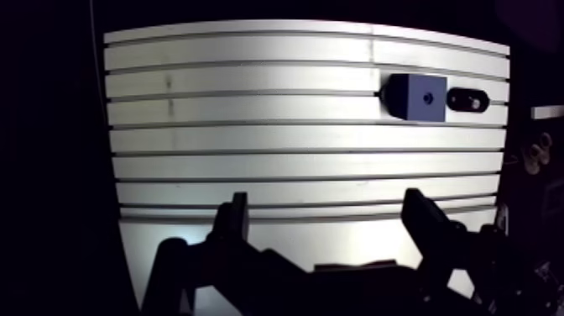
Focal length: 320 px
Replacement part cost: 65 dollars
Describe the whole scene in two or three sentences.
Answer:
A pale, slotted work surface is lit brightly against very dark surroundings. A bluish-grey block with a dark round spot on one face sits toward the upper right, next to a small dark rounded object. Black gripper parts reach in from the bottom of the view.
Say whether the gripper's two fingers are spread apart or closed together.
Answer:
Spread apart
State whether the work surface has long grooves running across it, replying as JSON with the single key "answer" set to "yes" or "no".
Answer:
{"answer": "yes"}
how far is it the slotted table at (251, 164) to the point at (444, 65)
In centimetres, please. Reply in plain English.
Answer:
~40.2 centimeters
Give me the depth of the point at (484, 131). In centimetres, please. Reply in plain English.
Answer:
The camera is 55.0 centimeters from the point at (484, 131).
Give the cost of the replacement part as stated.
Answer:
The replacement part costs 65 dollars.
